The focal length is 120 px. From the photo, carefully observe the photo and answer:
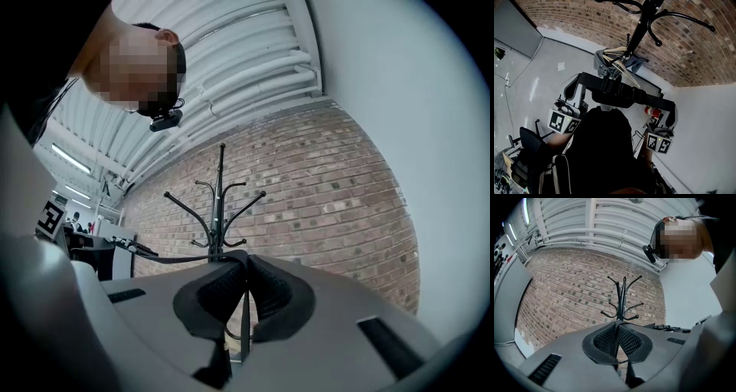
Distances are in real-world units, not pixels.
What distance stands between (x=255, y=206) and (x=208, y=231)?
36.4 cm

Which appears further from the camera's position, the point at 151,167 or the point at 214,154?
the point at 151,167

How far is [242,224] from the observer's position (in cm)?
68.0

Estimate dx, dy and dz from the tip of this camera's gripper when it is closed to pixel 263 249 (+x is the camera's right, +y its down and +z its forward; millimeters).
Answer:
(93, 223, 469)

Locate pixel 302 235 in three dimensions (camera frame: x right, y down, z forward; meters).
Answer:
(0.278, 0.194, 0.522)

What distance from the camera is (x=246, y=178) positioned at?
804 mm

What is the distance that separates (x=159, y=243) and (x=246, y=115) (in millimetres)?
1625

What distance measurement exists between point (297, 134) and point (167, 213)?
1.41 meters

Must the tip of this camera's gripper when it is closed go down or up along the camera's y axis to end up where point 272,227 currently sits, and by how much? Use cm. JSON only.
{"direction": "down", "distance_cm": 11.2}

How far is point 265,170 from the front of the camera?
2.510ft

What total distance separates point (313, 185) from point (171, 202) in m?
1.29

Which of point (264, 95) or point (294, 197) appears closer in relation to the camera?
point (294, 197)

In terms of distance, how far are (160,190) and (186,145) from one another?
713 mm

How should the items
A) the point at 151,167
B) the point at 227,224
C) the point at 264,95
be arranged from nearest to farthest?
the point at 227,224, the point at 264,95, the point at 151,167

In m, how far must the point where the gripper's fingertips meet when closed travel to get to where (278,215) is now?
0.54

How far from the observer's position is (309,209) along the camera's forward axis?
1.827 feet

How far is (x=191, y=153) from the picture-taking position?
133.1 cm

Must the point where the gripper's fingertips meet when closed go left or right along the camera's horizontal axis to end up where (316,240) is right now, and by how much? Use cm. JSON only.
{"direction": "right", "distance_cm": 34.0}

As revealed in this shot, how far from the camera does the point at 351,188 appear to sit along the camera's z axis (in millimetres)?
494

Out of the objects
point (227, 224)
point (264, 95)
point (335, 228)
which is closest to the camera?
point (227, 224)

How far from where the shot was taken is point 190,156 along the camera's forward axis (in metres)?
1.32

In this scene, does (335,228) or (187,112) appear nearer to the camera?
(335,228)

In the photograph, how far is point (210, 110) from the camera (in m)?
0.95

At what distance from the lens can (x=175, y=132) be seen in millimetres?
1155

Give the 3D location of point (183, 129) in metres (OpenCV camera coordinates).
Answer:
(-0.717, -0.772, 1.099)

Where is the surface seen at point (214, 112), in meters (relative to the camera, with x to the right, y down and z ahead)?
(-0.322, -0.830, 0.966)

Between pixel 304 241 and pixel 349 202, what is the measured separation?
31.4 centimetres
